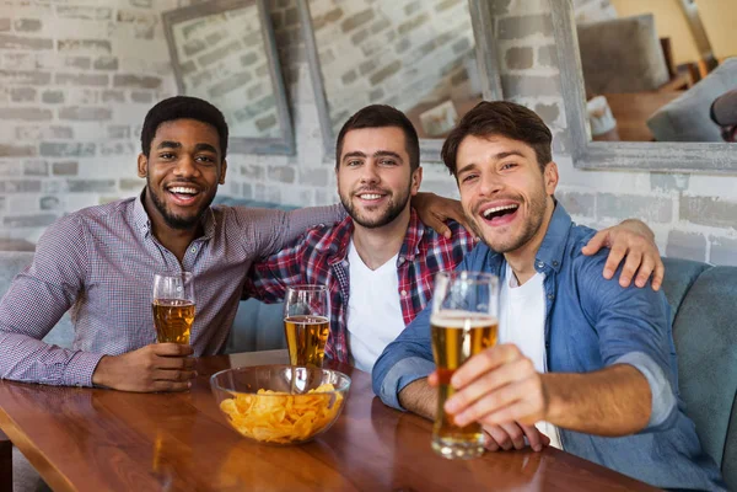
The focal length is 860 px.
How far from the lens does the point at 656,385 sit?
50.2 inches

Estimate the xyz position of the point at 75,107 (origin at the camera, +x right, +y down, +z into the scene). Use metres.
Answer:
(-1.73, -0.82, 5.11)

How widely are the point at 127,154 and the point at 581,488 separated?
4.50 meters

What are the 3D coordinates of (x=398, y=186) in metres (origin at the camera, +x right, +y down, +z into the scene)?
(0.08, -0.17, 2.42)

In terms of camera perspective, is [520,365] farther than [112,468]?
No

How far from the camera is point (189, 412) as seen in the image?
164cm

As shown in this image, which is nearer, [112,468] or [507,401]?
[507,401]

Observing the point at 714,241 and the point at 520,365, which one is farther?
the point at 714,241

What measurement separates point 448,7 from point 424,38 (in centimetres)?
22

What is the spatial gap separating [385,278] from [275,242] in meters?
0.38

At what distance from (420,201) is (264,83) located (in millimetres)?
2101

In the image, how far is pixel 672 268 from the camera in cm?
211

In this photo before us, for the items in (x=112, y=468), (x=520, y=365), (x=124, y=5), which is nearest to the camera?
(x=520, y=365)

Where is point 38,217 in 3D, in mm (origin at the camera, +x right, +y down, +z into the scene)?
(-1923, -168, 5043)

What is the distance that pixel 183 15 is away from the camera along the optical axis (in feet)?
16.4

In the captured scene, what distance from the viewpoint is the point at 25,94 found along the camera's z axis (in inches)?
194

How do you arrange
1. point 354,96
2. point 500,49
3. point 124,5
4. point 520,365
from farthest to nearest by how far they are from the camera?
1. point 124,5
2. point 354,96
3. point 500,49
4. point 520,365

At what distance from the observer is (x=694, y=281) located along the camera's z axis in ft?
6.74

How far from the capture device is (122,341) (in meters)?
2.26

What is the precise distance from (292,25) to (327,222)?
195 centimetres

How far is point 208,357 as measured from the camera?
7.07ft

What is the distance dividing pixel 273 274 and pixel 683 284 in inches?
44.7

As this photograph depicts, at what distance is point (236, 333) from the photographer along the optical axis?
3.26 metres
